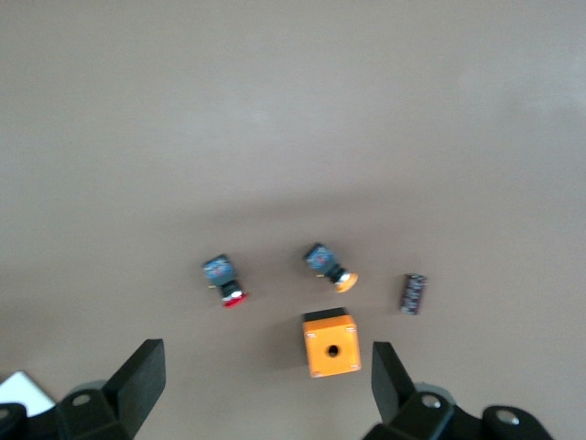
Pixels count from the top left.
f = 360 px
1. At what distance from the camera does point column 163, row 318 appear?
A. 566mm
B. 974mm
A
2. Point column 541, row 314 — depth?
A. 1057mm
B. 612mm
B
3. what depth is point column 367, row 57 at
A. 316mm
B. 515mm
B
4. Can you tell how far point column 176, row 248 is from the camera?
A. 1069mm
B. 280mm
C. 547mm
C
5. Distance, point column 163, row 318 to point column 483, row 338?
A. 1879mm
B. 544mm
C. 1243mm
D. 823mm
B
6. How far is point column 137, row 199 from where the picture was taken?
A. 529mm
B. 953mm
A
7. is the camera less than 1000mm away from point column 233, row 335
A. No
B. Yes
B
